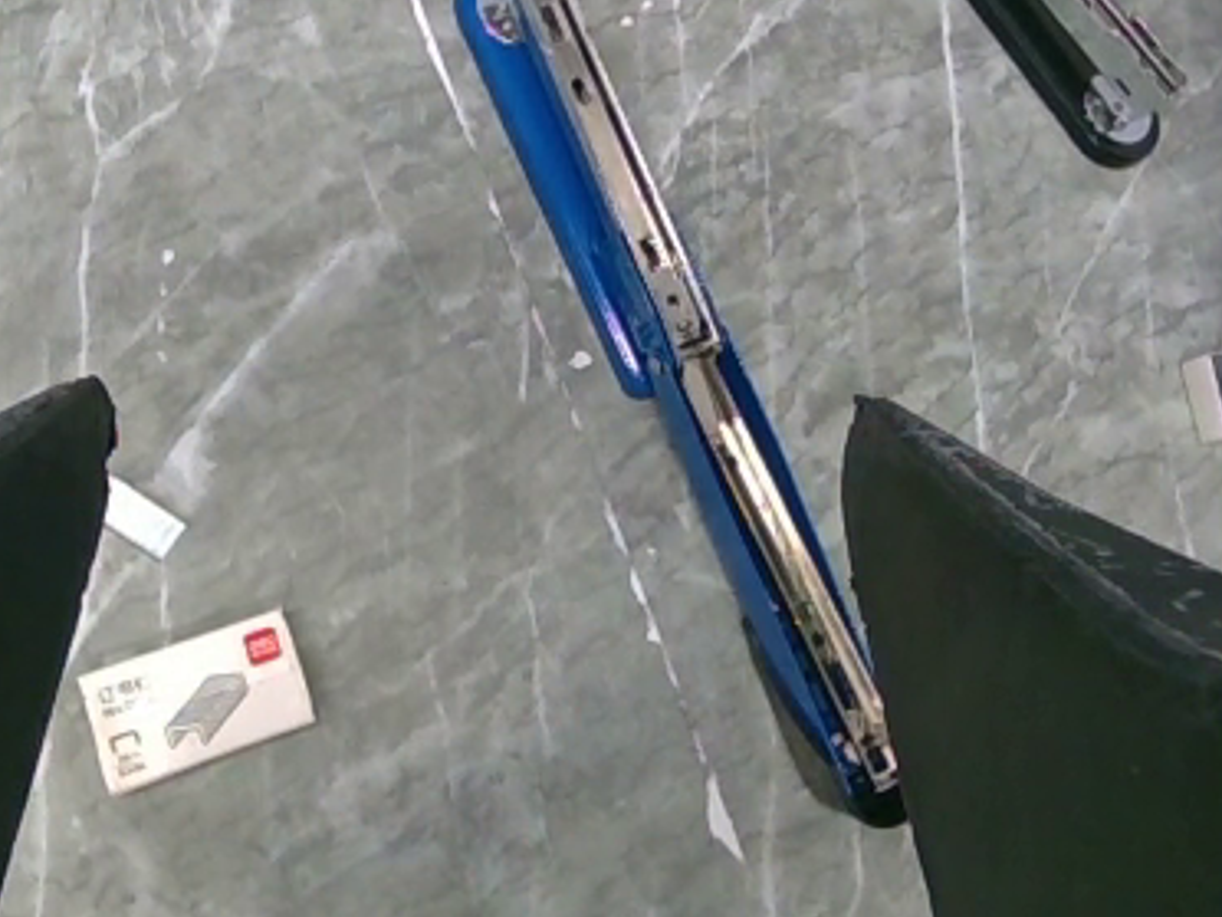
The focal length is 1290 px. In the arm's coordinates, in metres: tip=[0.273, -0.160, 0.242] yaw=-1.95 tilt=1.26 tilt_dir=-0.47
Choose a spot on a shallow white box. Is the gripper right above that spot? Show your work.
Shallow white box: pixel (182, 705)
Where the gripper would land: (285, 612)
Offset right in the image ≈ -0.025 m
Offset up in the image ≈ -0.025 m
Image right, in the arm's axes = (cos(yaw), sin(yaw)) = (cos(-1.95), sin(-1.95)) = (-0.370, -0.929)
Image up, in the arm's axes = (-sin(yaw), cos(yaw)) = (0.929, -0.370)
Move = offset right * image right + offset up * image up = -0.025 * (-0.370, -0.929) + (-0.025) * (0.929, -0.370) = (-0.014, 0.032) m
Target = tip + move = (0.273, -0.160) + (-0.014, 0.032) = (0.259, -0.128) m
Length of the move = sqrt((-0.014)^2 + 0.032^2) = 0.035 m
Lined up (within 0.02 m)? 0.035 >= 0.02, so no
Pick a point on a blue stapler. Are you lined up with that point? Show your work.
Blue stapler: pixel (671, 350)
Where the gripper would land: (285, 612)
Offset right in the image ≈ 0.104 m
Offset up in the image ≈ 0.077 m
Image right, in the arm's axes = (cos(yaw), sin(yaw)) = (cos(-1.95), sin(-1.95)) = (-0.370, -0.929)
Image up, in the arm's axes = (-sin(yaw), cos(yaw)) = (0.929, -0.370)
Move = offset right * image right + offset up * image up = 0.104 * (-0.370, -0.929) + 0.077 * (0.929, -0.370) = (0.033, -0.125) m
Target = tip + move = (0.273, -0.160) + (0.033, -0.125) = (0.306, -0.285) m
Length of the move = sqrt(0.033^2 + (-0.125)^2) = 0.129 m
Lined up (within 0.02 m)? 0.129 >= 0.02, so no
